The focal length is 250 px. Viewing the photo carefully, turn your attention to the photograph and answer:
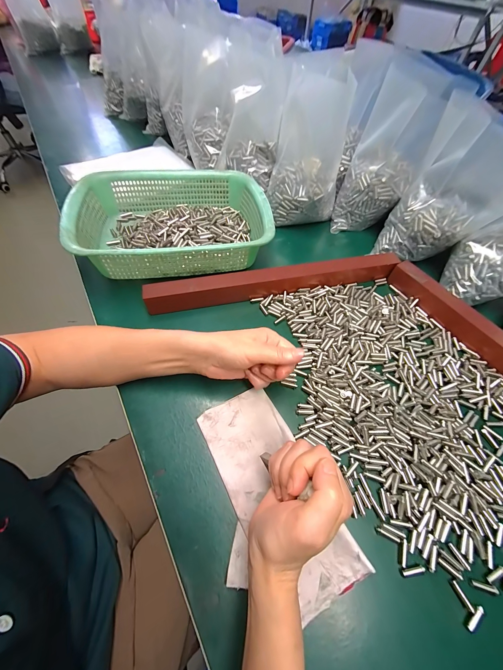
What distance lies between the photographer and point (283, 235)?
500mm

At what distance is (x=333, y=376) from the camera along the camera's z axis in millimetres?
315

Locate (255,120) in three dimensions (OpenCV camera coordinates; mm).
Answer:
(8, -384, 446)

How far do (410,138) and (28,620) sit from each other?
2.384ft

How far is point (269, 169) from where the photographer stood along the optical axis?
48.9 cm

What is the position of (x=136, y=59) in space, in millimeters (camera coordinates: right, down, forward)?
(-281, -676, 609)

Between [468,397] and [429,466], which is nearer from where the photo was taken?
[429,466]

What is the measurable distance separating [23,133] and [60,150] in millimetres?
1825

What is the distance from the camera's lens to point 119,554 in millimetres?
336

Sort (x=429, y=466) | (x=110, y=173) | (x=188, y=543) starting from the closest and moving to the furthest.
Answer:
(x=188, y=543)
(x=429, y=466)
(x=110, y=173)

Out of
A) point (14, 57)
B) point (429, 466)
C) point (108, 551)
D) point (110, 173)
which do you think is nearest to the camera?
point (429, 466)

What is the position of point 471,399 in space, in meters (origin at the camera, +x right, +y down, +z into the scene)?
(0.275, 0.080, 0.311)

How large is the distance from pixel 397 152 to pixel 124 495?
752mm

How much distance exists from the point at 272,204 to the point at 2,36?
1.900 metres

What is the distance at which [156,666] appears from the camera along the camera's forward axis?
0.282 m

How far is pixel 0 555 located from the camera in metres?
0.186

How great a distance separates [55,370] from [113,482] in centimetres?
24.6

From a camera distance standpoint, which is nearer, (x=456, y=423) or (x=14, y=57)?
(x=456, y=423)

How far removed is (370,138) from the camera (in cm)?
41.9

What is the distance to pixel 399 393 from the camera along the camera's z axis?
31.2 cm

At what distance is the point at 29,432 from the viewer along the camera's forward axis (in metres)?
0.445

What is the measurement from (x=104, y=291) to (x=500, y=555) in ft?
1.894

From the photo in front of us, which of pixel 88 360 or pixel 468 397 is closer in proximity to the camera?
pixel 88 360
